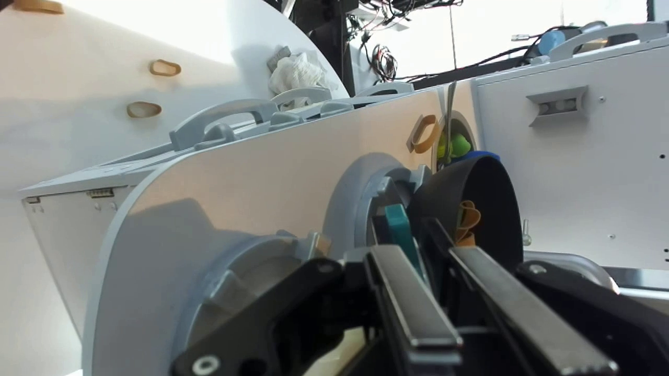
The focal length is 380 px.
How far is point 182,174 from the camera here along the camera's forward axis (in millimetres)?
203

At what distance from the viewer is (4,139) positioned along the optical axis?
0.492 metres

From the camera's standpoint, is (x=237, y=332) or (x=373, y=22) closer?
(x=237, y=332)

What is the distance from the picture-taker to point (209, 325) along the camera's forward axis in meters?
0.197

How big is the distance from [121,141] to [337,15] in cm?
148.2

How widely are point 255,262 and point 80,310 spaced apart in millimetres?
359

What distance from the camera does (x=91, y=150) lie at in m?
0.568

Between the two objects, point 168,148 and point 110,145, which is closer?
point 168,148

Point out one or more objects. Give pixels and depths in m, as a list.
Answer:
- thin strip [451, 102]: 0.475 m

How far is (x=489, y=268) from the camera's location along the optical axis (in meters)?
0.121

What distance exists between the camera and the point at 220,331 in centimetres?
8.5

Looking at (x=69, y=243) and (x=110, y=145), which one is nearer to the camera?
(x=69, y=243)

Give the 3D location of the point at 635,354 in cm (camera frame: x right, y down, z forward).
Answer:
(7.7, 4.2, 9.9)

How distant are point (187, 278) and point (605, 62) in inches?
21.48

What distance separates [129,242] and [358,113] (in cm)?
21.3

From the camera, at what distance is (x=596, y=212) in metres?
0.542

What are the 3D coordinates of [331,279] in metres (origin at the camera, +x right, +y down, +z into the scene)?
(-0.002, 0.025, 0.109)

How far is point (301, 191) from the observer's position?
0.274 m
